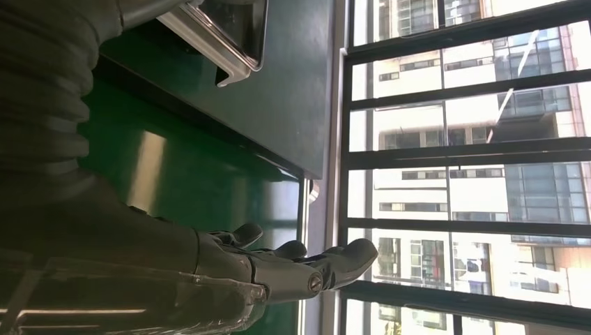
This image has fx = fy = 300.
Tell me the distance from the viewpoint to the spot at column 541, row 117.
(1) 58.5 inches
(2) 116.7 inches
1
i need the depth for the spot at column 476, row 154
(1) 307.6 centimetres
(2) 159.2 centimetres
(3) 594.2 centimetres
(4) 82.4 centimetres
2
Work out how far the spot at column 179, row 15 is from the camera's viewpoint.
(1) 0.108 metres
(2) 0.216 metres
2
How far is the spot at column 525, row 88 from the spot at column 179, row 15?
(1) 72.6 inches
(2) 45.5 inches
1
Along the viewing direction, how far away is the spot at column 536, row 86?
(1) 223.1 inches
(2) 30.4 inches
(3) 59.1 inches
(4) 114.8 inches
3
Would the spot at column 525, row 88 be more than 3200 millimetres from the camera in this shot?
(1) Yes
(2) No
2
